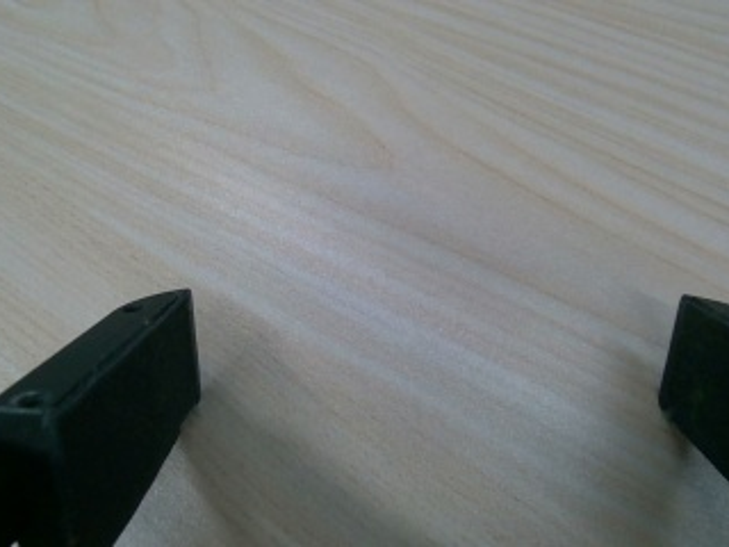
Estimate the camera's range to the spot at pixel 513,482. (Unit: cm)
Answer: 9.0 cm
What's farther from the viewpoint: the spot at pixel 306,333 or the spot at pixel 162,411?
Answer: The spot at pixel 306,333
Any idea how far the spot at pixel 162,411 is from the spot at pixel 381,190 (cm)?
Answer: 7.1 cm
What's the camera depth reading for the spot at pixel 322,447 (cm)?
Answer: 9.4 cm
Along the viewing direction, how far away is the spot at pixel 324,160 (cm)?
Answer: 12.5 cm
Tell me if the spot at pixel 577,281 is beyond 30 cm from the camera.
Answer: No
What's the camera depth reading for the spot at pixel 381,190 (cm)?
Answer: 12.1 cm
